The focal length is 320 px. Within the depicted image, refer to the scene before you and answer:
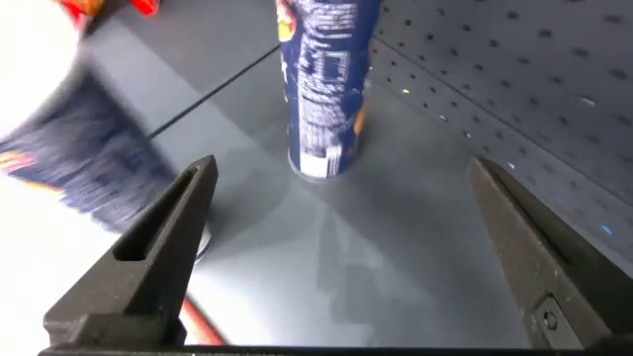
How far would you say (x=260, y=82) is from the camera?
38.2 cm

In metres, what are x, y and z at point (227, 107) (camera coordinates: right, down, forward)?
(-0.097, -0.079, 0.365)

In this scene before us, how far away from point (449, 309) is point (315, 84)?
0.717 ft

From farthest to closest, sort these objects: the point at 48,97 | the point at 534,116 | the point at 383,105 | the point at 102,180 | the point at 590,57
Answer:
the point at 383,105 > the point at 534,116 > the point at 590,57 > the point at 102,180 > the point at 48,97

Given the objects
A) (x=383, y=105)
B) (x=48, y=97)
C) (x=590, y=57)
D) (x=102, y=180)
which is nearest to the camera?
(x=48, y=97)

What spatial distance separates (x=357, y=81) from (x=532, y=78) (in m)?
0.160

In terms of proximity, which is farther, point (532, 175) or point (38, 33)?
point (532, 175)

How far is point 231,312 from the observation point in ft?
0.878

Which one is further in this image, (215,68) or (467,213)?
(215,68)

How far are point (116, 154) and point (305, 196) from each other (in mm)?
196

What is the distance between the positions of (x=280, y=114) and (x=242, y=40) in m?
0.126

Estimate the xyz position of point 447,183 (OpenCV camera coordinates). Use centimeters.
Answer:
(13.4, 0.5, 33.0)

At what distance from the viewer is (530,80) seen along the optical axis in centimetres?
26.3

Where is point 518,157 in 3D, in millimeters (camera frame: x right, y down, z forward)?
(198, -20, 316)

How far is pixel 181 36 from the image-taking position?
0.413 meters

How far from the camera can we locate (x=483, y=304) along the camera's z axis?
11.06 inches

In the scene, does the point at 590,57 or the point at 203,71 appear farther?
the point at 203,71

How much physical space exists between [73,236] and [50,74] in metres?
0.259

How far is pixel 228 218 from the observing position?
0.306 metres

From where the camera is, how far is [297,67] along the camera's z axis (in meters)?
0.195

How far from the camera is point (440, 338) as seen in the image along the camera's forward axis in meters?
0.267

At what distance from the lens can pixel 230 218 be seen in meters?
0.306

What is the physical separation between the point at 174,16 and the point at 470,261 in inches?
17.88
